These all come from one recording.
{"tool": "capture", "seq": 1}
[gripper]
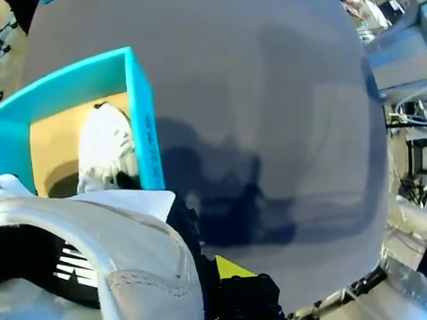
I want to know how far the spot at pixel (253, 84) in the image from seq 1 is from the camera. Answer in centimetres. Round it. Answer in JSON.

{"estimate_cm": 37}

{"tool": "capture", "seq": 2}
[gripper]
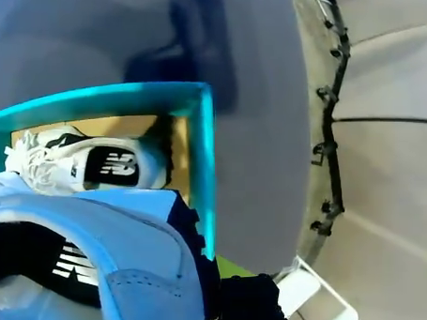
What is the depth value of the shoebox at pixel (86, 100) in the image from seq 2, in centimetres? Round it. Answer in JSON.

{"estimate_cm": 17}

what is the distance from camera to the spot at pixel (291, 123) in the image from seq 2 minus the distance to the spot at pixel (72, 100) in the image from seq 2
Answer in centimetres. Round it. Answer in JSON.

{"estimate_cm": 20}

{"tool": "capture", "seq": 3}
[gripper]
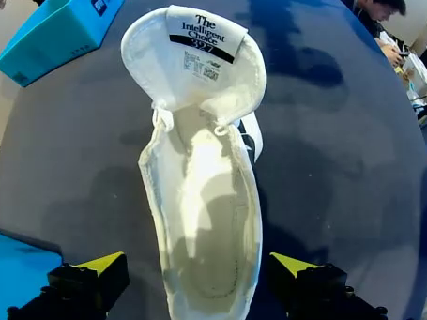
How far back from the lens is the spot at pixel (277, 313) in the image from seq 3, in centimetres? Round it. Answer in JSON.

{"estimate_cm": 17}

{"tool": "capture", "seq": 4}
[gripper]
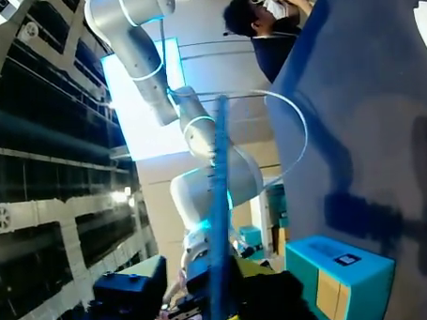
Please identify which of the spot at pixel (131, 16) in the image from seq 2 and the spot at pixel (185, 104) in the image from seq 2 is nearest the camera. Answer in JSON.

{"estimate": "spot at pixel (185, 104) in the image from seq 2"}

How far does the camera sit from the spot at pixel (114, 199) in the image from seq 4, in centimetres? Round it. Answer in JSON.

{"estimate_cm": 540}

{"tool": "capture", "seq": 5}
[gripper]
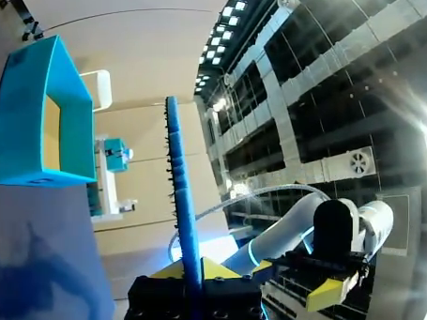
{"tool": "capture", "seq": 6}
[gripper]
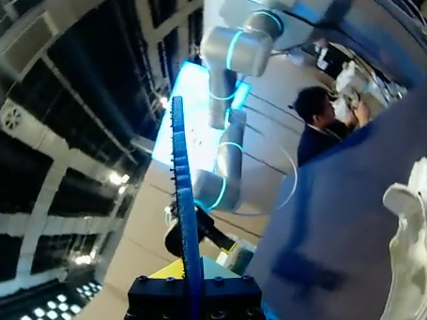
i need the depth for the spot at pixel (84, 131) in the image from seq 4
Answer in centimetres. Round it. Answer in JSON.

{"estimate_cm": 453}

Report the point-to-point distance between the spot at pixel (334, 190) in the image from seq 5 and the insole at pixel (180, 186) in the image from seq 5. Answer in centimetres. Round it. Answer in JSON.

{"estimate_cm": 484}

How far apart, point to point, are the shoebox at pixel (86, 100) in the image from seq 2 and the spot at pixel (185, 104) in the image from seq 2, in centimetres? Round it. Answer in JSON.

{"estimate_cm": 11}

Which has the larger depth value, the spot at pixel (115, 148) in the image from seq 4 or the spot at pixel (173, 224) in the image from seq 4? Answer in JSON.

{"estimate": "spot at pixel (115, 148) in the image from seq 4"}

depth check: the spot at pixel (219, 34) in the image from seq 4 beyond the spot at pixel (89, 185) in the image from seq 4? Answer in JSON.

{"estimate": false}

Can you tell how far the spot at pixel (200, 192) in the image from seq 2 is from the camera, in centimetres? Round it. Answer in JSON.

{"estimate_cm": 22}

